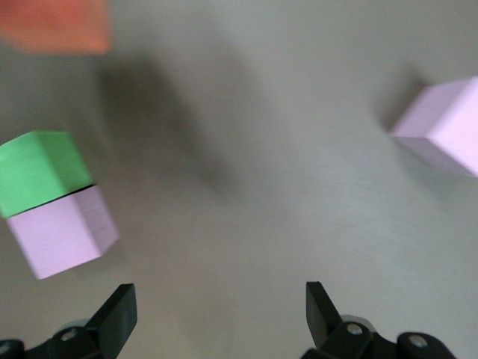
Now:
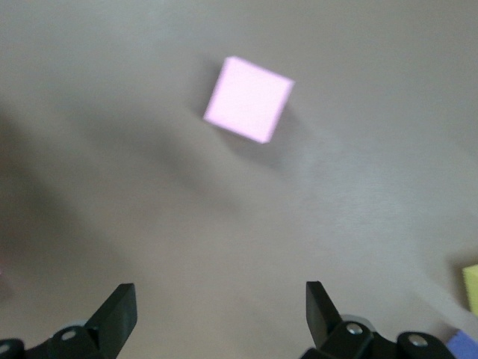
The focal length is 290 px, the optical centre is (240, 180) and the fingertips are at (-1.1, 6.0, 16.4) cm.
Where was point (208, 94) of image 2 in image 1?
[401, 104]
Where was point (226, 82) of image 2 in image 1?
[467, 105]
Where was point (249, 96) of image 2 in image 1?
out of view
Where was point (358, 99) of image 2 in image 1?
out of view
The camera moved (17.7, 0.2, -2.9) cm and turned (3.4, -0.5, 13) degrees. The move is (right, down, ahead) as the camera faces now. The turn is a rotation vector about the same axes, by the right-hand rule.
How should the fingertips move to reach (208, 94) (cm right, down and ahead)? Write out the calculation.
In image 1: (401, 104)
Lens distortion: small
Without the rotation = (401, 104) rotated by (-3.4, 0.5, -13) degrees = (382, 88)
Disparity in x = 382 - 208 = 174 px
Pixels from centre = 382 - 240 = 142 px
Depth = (focal length * move right - pixels from centre * move ahead) / disparity = (290 * 17.7 - 142 * (-2.9)) / 174 = (5133 - (-411.8)) / 174 = 5544.8 / 174 = 31.9 cm
Right of the camera = (x - centre x) * depth / focal length = (208 - 240) * 31.9 / 290 = -3.5 cm
Down from the camera = (y - centre y) * depth / focal length = (94 - 180) * 31.9 / 290 = -9.5 cm
Offset = (right, down, depth) - fingertips = (-3.5, -9.5, 31.9) - (-1.1, 6.0, 16.4) = (-2.4, -15.5, 15.5) cm
Between the fingers? no
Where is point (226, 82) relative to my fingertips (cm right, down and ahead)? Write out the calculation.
In image 1: (467, 105)
Lens distortion: small
Without the rotation = (467, 105) rotated by (-3.4, 0.5, -13) degrees = (446, 74)
Disparity in x = 446 - 226 = 220 px
Pixels from centre = 446 - 240 = 206 px
Depth = (focal length * move right - pixels from centre * move ahead) / disparity = (290 * 17.7 - 206 * (-2.9)) / 220 = (5133 - (-597.4)) / 220 = 5730.4 / 220 = 26.0 cm
Right of the camera = (x - centre x) * depth / focal length = (226 - 240) * 26.0 / 290 = -1.3 cm
Down from the camera = (y - centre y) * depth / focal length = (82 - 180) * 26.0 / 290 = -8.8 cm
Offset = (right, down, depth) - fingertips = (-1.3, -8.8, 26.0) - (-1.1, 6.0, 16.4) = (-0.2, -14.8, 9.6) cm
Between the fingers? no
